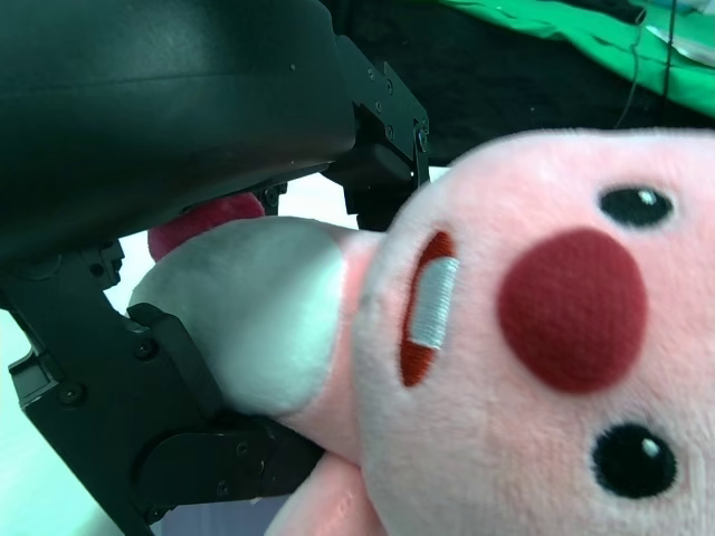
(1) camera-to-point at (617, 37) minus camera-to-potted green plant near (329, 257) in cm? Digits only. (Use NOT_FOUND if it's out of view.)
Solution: NOT_FOUND
(2) What is the distance between the doll near (537, 356) and the point at (180, 500), measured point to point in cm? Digits only. (Use NOT_FOUND if it's out of view.)
Solution: 6.7
